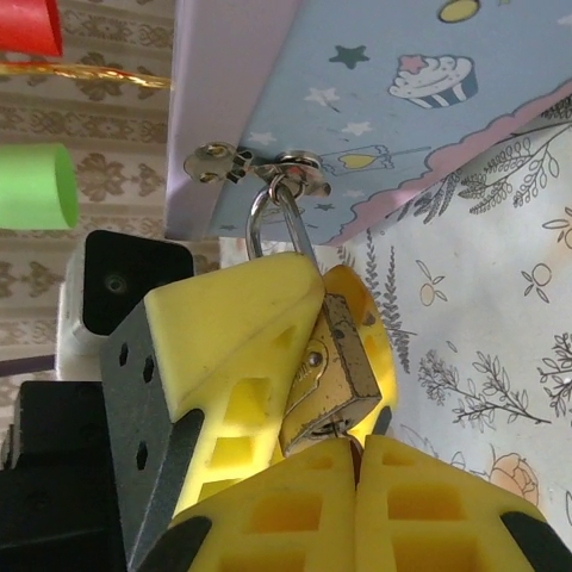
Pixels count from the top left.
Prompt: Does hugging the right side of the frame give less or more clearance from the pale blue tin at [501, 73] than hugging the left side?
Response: Less

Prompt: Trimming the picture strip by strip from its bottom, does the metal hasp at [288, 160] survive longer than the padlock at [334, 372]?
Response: Yes

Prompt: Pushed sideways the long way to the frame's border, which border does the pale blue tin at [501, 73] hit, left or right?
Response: Left

